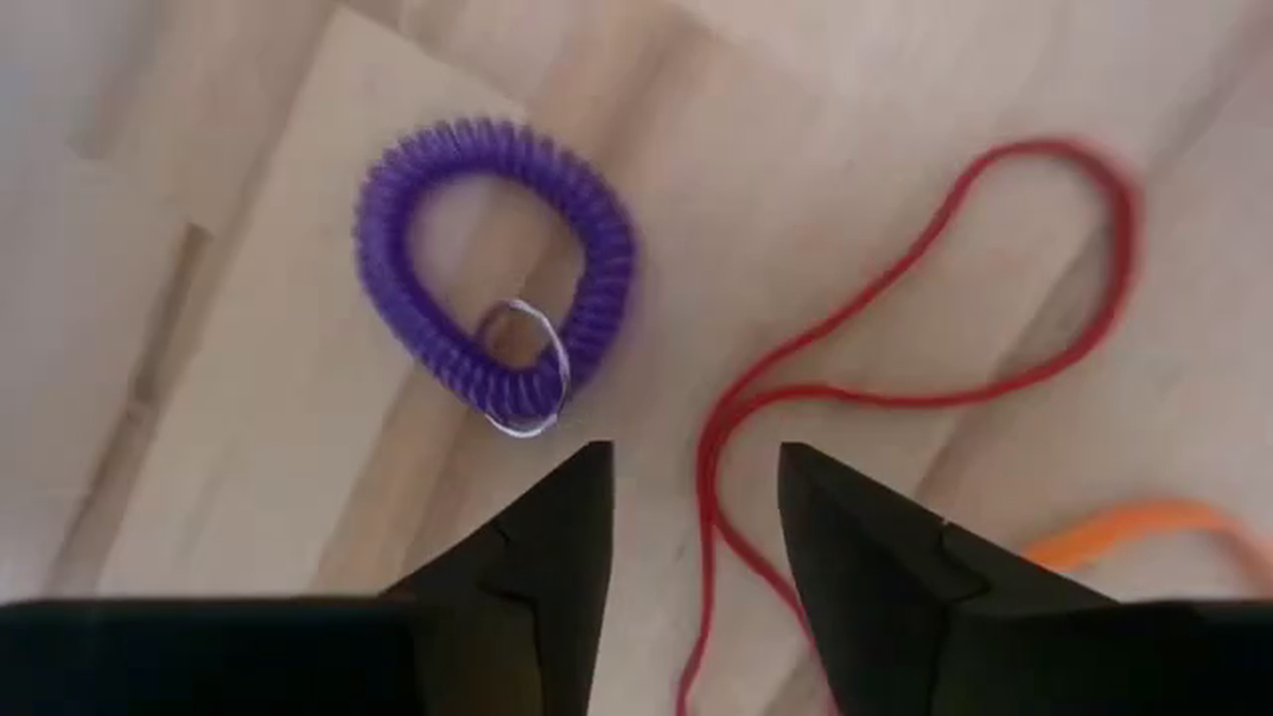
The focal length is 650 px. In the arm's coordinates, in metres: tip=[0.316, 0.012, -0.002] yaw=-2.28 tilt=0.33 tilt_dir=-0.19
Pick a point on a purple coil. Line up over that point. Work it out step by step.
Purple coil: pixel (462, 148)
Going straight down, the gripper lands at: (705, 465)
Error right in the image ≈ -0.042 m
Error up in the image ≈ 0.056 m
Image right, in the arm's axes = (cos(yaw), sin(yaw)) = (cos(-2.28), sin(-2.28)) = (-0.651, -0.759)
Image up, in the arm's axes = (-sin(yaw), cos(yaw)) = (0.759, -0.651)
Move = error right · image right + error up · image up = -0.042 · (-0.651, -0.759) + 0.056 · (0.759, -0.651) = (0.070, -0.005) m
Target = tip + move = (0.316, 0.012) + (0.070, -0.005) = (0.386, 0.007) m
Length of the move = √(0.070² + (-0.005)²) = 0.070 m
Already lined up (within 0.02 m)? 0.070 ≥ 0.02, so no
